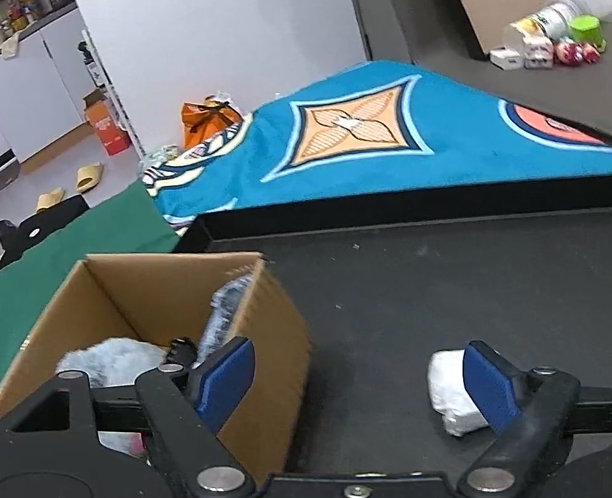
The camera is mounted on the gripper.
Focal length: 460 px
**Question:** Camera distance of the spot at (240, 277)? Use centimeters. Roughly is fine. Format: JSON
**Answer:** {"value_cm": 26}

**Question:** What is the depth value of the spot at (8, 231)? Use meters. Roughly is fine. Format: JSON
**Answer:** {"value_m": 1.72}

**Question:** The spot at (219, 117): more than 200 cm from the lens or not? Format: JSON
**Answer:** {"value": false}

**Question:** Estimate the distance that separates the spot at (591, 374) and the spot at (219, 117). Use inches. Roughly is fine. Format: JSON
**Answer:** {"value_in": 51}

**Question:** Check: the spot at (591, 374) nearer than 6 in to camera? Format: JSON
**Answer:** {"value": false}

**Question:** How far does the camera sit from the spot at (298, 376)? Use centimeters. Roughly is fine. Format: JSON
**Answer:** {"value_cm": 25}

